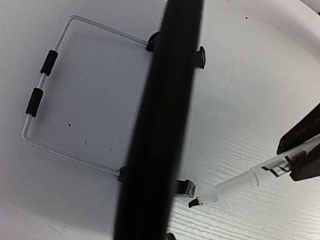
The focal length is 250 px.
Report the depth value at the marker at pixel (244, 182).
[A] 5 cm [B] 12 cm [C] 7 cm [D] 18 cm
B
Which lies at the greater depth: pixel (7, 115) or pixel (202, 146)?
[A] pixel (202, 146) [B] pixel (7, 115)
A
is the camera less than 6 cm away from pixel (212, 196)
[A] Yes [B] No
B
Ranking pixel (306, 226) and pixel (4, 128) by distance from the camera, which comes out farther?
[A] pixel (4, 128) [B] pixel (306, 226)
B
How far from the camera would you say pixel (35, 120) is?
[A] 23 cm [B] 15 cm
A
What's the depth of pixel (48, 202) in this frame?
[A] 21 cm [B] 5 cm [C] 10 cm [D] 2 cm
A
